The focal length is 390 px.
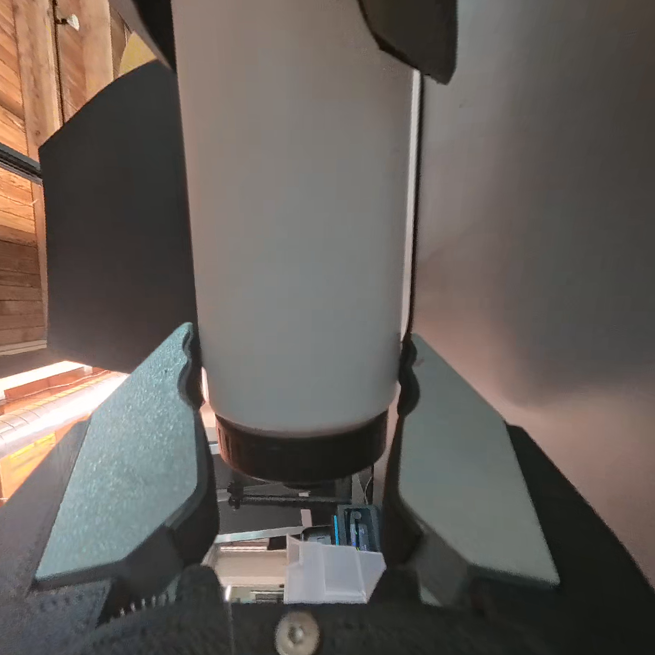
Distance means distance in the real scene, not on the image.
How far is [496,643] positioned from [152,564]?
5.2cm

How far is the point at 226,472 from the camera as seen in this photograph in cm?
76.8

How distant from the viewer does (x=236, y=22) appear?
3.79 inches

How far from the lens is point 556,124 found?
15.8cm

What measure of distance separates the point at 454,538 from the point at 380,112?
101mm

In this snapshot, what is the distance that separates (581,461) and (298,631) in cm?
12.2

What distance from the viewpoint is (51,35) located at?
3.754 m

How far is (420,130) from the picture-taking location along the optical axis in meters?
0.329

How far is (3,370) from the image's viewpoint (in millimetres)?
2388

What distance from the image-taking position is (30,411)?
249.3 centimetres

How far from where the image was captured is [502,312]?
18.8 cm

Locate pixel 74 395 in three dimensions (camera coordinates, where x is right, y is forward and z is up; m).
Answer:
(-2.090, 2.990, -0.569)

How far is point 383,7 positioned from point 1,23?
5164mm

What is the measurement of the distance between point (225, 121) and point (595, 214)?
11.7cm

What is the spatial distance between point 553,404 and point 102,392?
3.932 metres

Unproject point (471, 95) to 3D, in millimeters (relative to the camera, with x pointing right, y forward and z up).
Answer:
(78, 235, 126)

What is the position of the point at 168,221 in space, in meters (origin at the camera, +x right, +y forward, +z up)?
(-0.148, 0.357, 0.095)

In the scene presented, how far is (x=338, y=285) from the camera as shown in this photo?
10.8cm
